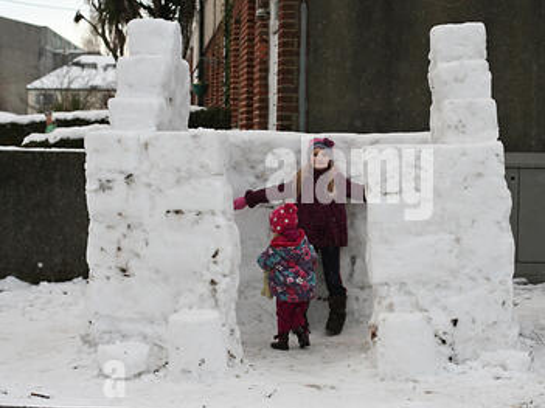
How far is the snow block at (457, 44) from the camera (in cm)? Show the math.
Edge pixels: (429, 44), (486, 40)
Physical size ≈ 37.5 cm
Size in the image = √((486 − 429)² + (44 − 40)²) = 57 px
Focal length ≈ 940 px
Distance from the camera = focal length × physical size ÷ size in the image = 940 × 37.5 ÷ 57 = 618.4 cm
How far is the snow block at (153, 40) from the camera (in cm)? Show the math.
Edge pixels: (126, 37), (182, 38)
Physical size ≈ 36.7 cm
Size in the image = √((182 − 126)² + (38 − 37)²) = 56 px
Distance from the camera = focal length × physical size ÷ size in the image = 940 × 36.7 ÷ 56 = 616.0 cm
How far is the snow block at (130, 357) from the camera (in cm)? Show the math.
Edge pixels: (97, 361), (163, 354)
Physical size ≈ 39.5 cm
Size in the image = √((163 − 97)² + (361 − 354)²) = 66 px
Distance from the camera = focal length × physical size ÷ size in the image = 940 × 39.5 ÷ 66 = 562.6 cm
